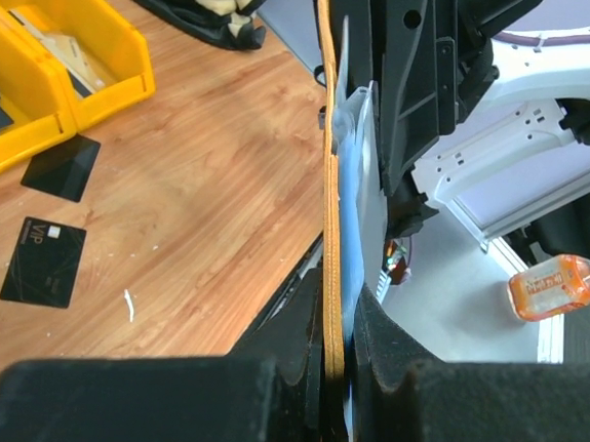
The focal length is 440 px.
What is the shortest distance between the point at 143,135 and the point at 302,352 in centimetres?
53.3

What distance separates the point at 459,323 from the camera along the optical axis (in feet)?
2.452

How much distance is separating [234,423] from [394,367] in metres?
0.047

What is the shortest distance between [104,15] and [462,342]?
696 mm

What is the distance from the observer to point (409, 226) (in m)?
0.606

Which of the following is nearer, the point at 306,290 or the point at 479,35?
the point at 306,290

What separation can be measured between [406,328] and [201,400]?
678 mm

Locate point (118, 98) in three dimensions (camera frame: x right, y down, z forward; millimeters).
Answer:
(-197, -138, 524)

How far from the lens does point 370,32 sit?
0.196 metres

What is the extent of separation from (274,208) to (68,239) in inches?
10.24

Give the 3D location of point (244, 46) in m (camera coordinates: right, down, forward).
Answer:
(-0.079, -0.282, 0.732)

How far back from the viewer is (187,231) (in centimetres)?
53.7

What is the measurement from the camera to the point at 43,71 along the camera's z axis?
1.442 ft

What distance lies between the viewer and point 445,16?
0.222 metres

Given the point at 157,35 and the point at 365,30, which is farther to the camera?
the point at 157,35

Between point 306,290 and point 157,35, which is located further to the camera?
point 157,35

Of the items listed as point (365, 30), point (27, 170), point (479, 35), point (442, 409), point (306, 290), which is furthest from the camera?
point (27, 170)

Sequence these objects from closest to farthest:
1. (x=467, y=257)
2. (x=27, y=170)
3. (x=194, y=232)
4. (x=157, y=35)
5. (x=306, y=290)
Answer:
(x=306, y=290) → (x=27, y=170) → (x=194, y=232) → (x=157, y=35) → (x=467, y=257)

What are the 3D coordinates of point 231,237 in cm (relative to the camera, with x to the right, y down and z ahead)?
(-7.8, 2.1, 56.6)

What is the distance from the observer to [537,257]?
2351 mm

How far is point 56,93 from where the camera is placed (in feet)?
1.480

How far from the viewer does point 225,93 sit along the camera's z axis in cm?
67.8

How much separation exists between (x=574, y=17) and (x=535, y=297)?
50.1cm
